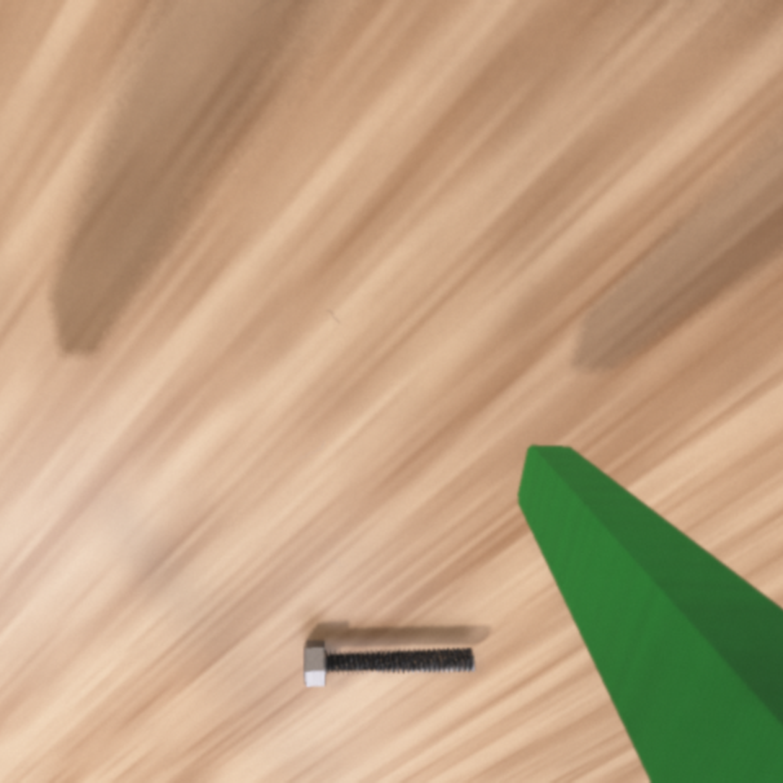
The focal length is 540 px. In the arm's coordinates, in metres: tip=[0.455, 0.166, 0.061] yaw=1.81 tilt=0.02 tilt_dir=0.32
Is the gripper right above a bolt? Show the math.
Bolt: at (382, 661)
Going straight down, the gripper lands at: (267, 412)
Offset right in the picture ≈ 0.029 m
Offset up in the picture ≈ -0.067 m
Picture right, in the arm's axes = (cos(yaw), sin(yaw)) = (cos(1.81), sin(1.81)) = (-0.237, 0.972)
Picture up, in the arm's axes = (-sin(yaw), cos(yaw)) = (-0.972, -0.237)
Move = offset right × picture right + offset up × picture up = 0.029 × (-0.237, 0.972) + (-0.067) × (-0.972, -0.237) = (0.058, 0.044) m
Target = tip + move = (0.455, 0.166) + (0.058, 0.044) = (0.513, 0.210) m
Length of the move = √(0.058² + 0.044²) = 0.073 m
Lined up (within 0.02 m)? 0.073 ≥ 0.02, so no
